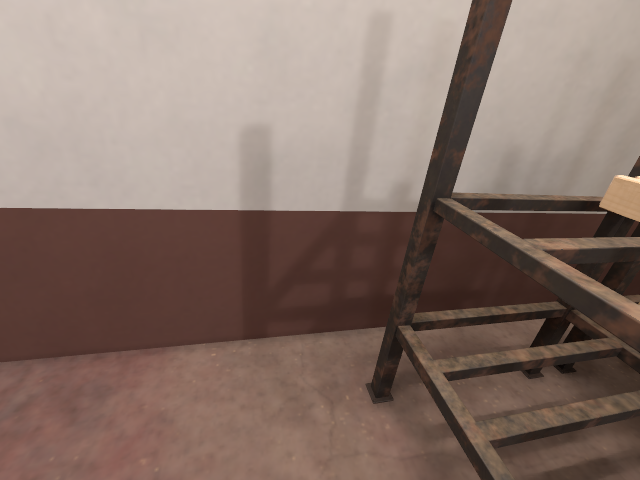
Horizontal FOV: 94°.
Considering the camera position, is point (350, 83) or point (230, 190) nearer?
point (350, 83)

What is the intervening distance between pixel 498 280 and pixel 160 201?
1.265 metres

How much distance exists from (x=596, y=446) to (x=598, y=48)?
3.742 feet

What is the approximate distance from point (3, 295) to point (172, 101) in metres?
0.710

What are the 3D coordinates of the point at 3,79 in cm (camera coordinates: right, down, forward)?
(-64.4, -32.7, 60.4)

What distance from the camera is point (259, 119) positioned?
29.29 inches

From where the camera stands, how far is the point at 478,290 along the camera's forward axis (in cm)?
122.3

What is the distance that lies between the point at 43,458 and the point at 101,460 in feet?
0.426

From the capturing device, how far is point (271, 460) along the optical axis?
734 millimetres

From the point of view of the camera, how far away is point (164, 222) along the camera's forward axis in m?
0.810

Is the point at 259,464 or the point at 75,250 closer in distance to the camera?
the point at 259,464

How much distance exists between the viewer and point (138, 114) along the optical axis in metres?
0.683

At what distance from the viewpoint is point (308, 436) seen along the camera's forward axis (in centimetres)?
79.3

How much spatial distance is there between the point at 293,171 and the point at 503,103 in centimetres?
64.7

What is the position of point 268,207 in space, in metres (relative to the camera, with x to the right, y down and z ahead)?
(-0.149, -0.094, 0.856)

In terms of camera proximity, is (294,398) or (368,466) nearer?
(368,466)

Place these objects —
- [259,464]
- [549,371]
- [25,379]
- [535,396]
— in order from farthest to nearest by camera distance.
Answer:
[549,371], [535,396], [25,379], [259,464]

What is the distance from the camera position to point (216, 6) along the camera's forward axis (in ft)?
2.051

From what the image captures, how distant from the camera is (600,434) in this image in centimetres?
88.0

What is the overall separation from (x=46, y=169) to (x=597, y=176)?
169.4 cm

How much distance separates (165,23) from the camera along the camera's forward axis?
0.620 metres

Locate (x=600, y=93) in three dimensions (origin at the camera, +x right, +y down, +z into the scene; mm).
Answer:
(873, -456, 924)

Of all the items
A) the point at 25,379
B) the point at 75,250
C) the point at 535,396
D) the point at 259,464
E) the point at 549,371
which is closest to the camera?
the point at 259,464
